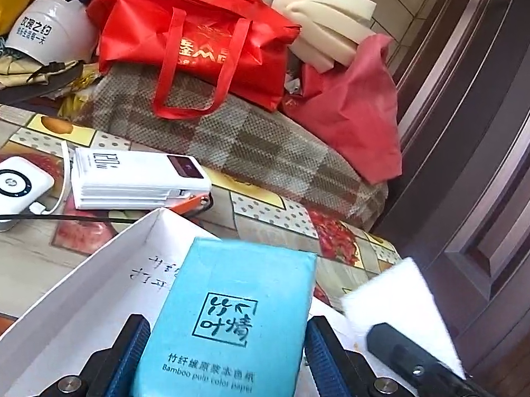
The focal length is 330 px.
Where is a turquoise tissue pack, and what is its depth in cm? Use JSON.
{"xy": [225, 342], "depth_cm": 9.5}
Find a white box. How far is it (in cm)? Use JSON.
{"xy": [104, 269], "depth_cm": 22.3}
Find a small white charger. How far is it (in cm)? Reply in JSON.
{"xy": [9, 186], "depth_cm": 23.6}
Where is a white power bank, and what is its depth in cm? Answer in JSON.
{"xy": [139, 177], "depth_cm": 31.2}
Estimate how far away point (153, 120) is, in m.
0.575
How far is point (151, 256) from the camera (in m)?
0.289
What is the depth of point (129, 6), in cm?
43.3
